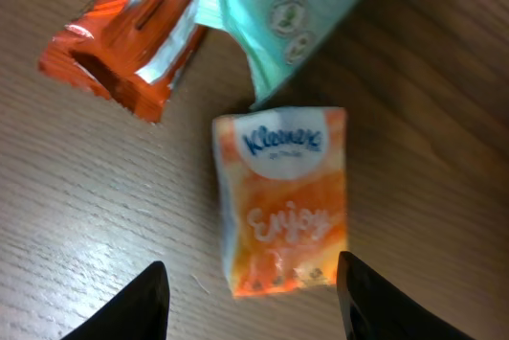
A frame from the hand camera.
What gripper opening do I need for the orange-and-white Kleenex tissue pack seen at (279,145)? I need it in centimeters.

4.8 centimeters

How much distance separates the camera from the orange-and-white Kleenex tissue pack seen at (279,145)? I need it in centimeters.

11.3 centimeters

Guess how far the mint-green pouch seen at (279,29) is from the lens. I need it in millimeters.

107 millimeters

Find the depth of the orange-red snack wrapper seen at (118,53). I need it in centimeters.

10.4 centimeters

